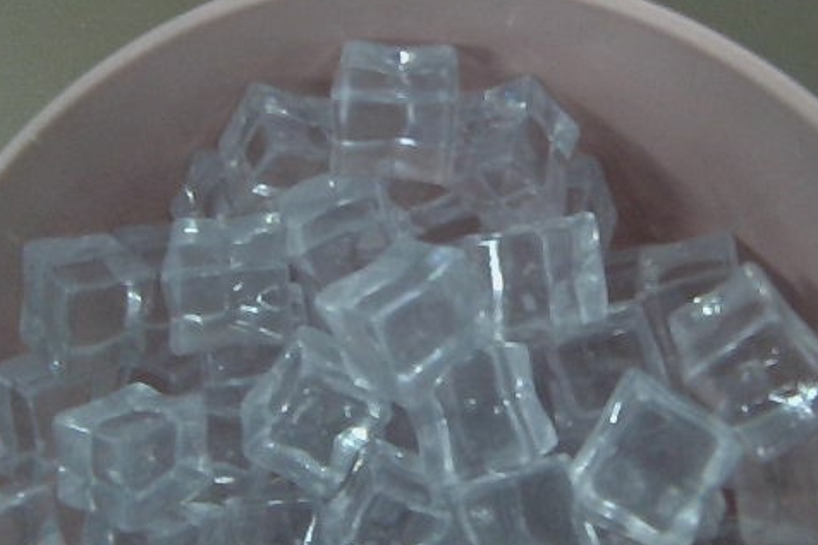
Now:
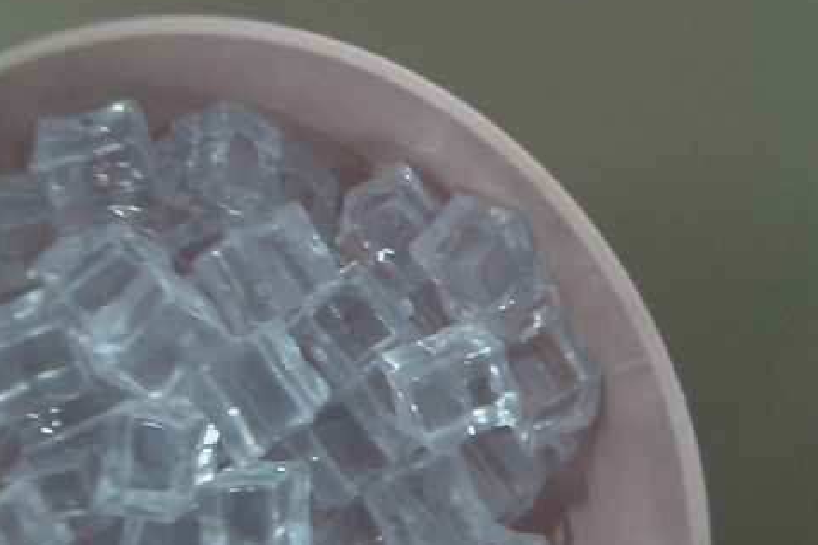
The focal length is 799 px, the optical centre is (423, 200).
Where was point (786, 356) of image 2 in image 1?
out of view
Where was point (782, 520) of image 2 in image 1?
out of view
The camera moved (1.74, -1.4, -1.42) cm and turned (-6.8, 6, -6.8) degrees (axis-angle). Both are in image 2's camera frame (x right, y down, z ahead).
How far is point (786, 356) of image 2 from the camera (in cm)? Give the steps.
In image 1: out of view, so can't triangulate
Estimated depth ≈ 22.7 cm
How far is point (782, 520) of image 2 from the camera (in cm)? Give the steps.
In image 1: out of view, so can't triangulate
Estimated depth ≈ 22.5 cm
